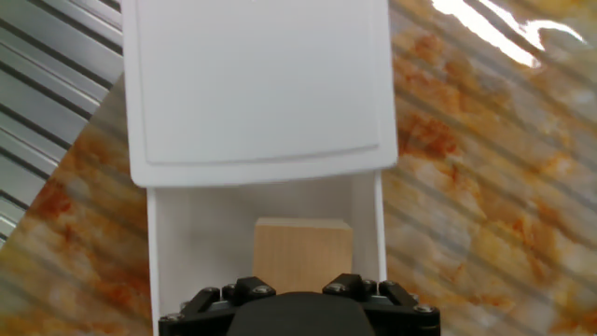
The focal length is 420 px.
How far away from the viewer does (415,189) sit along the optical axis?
47.3cm

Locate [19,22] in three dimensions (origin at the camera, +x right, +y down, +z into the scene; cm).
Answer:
(-31.0, -16.5, 45.9)

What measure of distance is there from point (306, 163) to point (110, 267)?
11.89 inches

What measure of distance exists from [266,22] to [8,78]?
0.353m

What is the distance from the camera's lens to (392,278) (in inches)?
18.53

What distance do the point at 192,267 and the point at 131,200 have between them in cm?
14.4

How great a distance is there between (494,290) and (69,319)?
468 mm

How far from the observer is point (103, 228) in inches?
18.02

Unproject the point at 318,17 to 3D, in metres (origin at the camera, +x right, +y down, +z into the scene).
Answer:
(0.010, -0.099, 0.267)

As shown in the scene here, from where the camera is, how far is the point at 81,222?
0.457m

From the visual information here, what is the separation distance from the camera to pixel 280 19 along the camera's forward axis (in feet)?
0.872

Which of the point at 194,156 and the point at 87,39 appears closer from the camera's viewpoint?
the point at 194,156

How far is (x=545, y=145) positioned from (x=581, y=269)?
0.482 ft

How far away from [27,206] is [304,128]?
0.358 metres

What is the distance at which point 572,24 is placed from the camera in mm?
484

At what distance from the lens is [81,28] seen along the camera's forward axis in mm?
462

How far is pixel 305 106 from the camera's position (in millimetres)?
267

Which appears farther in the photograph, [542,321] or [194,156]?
[542,321]

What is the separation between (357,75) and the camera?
0.268 m

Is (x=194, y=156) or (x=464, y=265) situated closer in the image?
(x=194, y=156)

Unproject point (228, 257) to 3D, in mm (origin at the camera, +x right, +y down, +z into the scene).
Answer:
(-64, 72, 364)
